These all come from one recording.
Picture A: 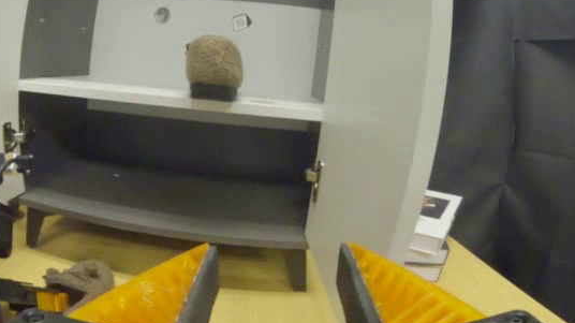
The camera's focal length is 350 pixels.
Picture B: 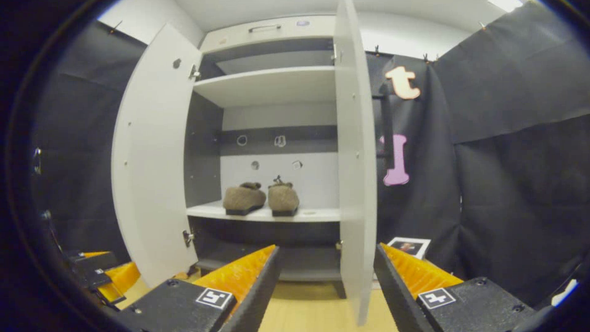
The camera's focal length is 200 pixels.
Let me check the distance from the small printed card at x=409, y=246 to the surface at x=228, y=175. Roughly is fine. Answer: Around 818 mm.
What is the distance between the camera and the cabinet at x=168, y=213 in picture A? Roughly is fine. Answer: That's 479 mm.
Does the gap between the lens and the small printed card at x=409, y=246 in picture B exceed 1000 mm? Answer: No
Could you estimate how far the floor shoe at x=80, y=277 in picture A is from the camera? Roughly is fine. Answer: Its depth is about 328 mm.
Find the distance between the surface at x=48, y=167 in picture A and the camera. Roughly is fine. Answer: Roughly 515 mm from the viewpoint.
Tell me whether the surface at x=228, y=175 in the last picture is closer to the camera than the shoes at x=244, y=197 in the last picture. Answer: No
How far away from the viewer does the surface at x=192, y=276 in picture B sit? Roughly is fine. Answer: The surface at x=192, y=276 in picture B sits about 573 mm away.
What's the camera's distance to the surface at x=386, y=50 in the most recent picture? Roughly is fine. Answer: The surface at x=386, y=50 in the most recent picture sits about 1048 mm away.
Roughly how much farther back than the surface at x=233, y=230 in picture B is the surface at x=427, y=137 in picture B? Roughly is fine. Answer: 171 mm more distance.
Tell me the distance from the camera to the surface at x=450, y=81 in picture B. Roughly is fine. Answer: The depth is 808 mm.
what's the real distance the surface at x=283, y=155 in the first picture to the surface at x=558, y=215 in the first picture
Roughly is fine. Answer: Approximately 932 mm.
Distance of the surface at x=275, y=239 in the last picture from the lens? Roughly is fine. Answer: The depth is 736 mm.
